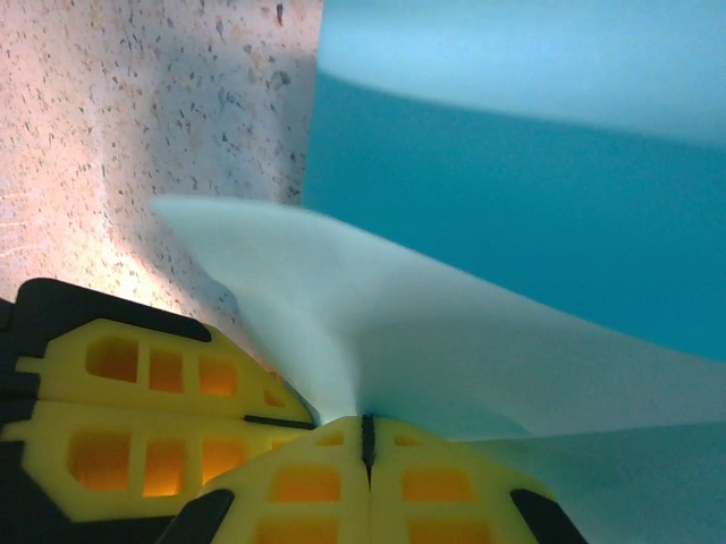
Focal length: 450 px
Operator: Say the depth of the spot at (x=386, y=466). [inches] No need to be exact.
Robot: roughly 3 inches
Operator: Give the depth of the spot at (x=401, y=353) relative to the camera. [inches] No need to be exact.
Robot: roughly 3 inches
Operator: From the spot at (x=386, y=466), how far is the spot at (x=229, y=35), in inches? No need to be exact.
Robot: roughly 4 inches
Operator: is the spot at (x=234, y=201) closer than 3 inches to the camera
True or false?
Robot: false
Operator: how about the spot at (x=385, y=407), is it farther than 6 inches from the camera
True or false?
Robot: false
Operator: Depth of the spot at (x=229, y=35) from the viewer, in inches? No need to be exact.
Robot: roughly 4 inches
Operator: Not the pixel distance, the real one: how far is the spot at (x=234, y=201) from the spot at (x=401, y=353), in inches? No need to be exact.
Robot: roughly 2 inches
